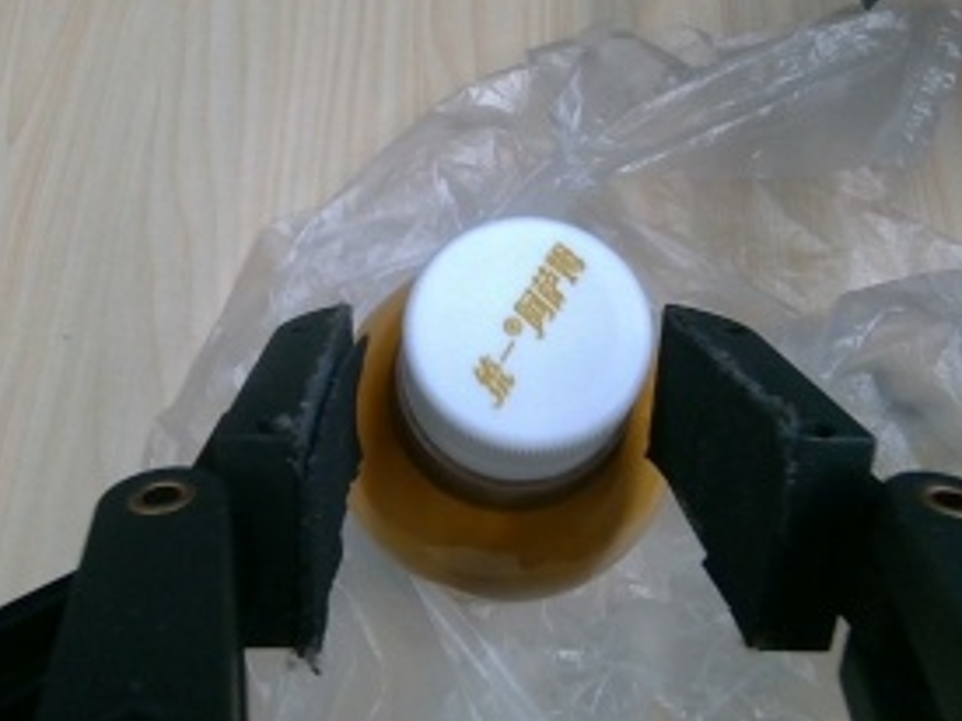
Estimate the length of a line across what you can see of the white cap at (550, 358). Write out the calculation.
Actual size ~ 2.5 cm
Opposite edges: (405, 310), (638, 388)
Size in pixels = sqrt((638 - 405)**2 + (388 - 310)**2) = 246 px
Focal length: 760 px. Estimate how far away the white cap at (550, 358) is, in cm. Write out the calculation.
Distance = focal length * actual size / size in pixels = 760 * 2.5 / 246 = 7.7 cm
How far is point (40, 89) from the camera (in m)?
0.303
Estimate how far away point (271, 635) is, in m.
0.075
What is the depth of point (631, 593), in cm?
22.6
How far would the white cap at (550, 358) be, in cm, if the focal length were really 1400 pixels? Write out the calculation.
Distance = focal length * actual size / size in pixels = 1400 * 2.5 / 246 = 14.2 cm
